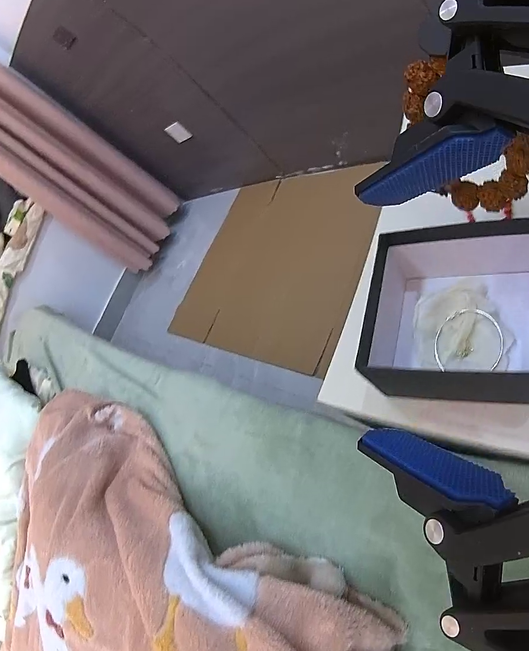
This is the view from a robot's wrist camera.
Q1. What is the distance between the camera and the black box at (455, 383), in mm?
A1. 186

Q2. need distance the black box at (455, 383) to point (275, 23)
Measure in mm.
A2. 929

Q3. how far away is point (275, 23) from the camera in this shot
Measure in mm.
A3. 674

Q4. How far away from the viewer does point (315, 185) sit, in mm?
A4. 1167

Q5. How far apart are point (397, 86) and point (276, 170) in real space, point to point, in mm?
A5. 625

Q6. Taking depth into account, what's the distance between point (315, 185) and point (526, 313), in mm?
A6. 1068

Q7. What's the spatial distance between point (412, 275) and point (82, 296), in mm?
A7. 1569

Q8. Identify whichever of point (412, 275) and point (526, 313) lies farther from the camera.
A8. point (412, 275)

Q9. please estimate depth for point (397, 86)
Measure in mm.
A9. 727

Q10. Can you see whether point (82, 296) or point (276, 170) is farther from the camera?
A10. point (82, 296)

